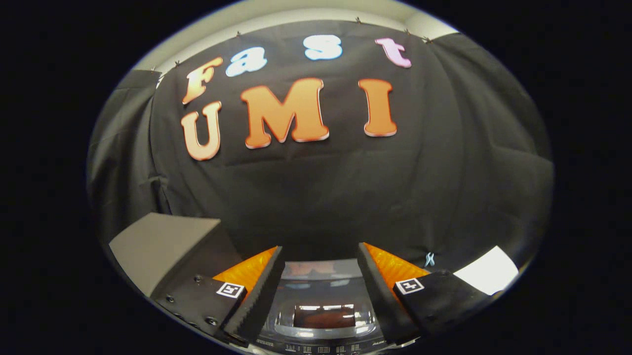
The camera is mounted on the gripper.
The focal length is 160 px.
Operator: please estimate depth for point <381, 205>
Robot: Maybe 79 centimeters.
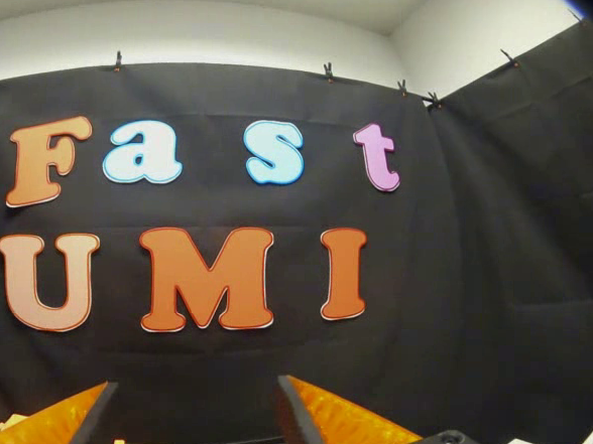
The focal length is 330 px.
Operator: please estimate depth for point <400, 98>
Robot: Maybe 145 centimeters.
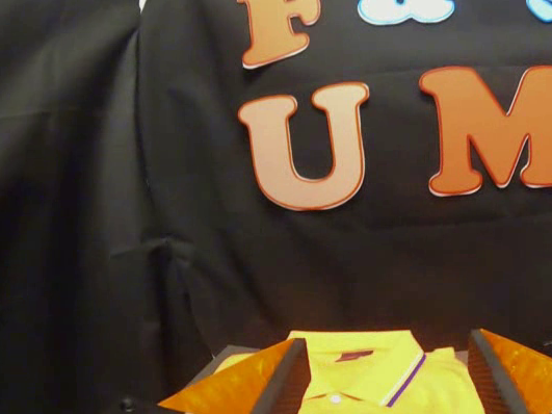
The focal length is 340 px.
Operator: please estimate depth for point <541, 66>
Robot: Maybe 53 centimeters.
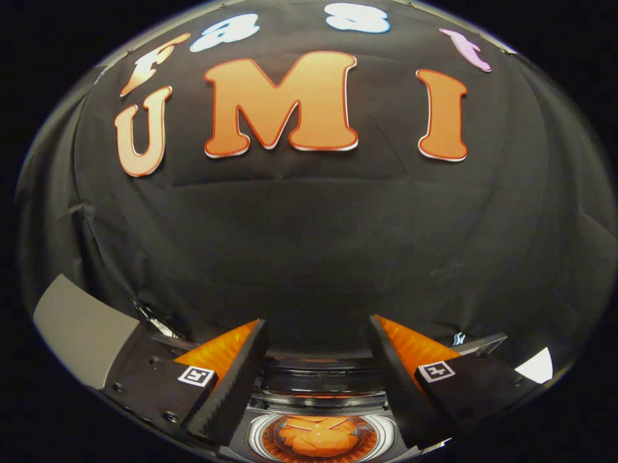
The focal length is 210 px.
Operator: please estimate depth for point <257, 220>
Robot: Maybe 56 centimeters.
